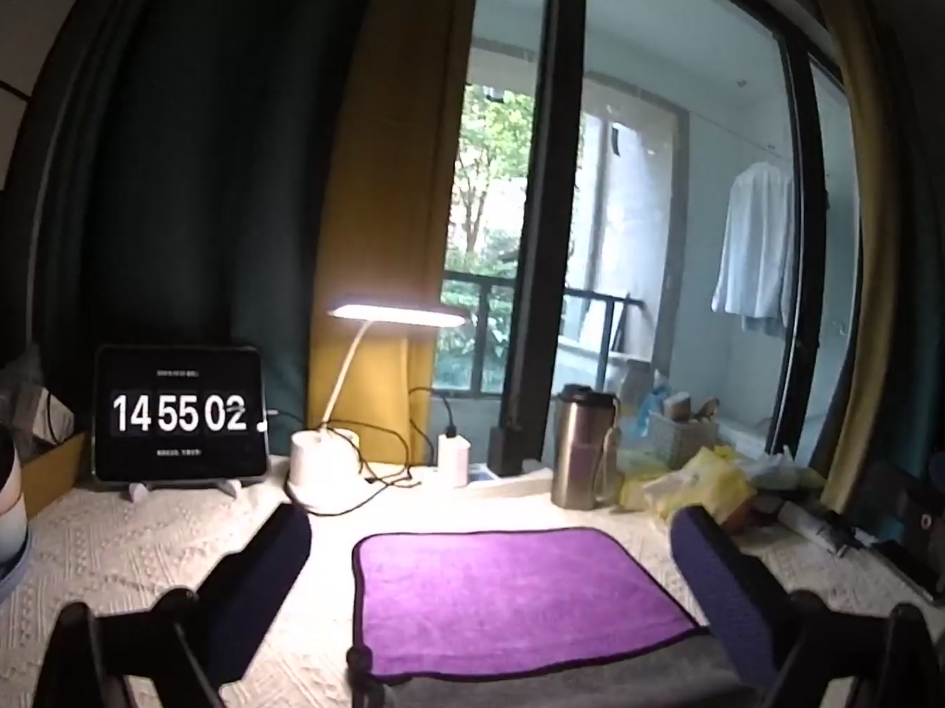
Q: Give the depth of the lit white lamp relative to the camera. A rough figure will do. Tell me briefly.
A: The lit white lamp sits 20 in from the camera.
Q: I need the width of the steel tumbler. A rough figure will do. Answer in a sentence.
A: The width across the steel tumbler works out to 3 in.
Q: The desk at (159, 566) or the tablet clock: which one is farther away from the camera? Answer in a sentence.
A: In this photo, of the desk and the tablet clock, the more distant one is the tablet clock.
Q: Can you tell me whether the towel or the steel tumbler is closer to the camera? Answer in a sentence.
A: Between the towel and the steel tumbler, the one closer to the camera is the towel.
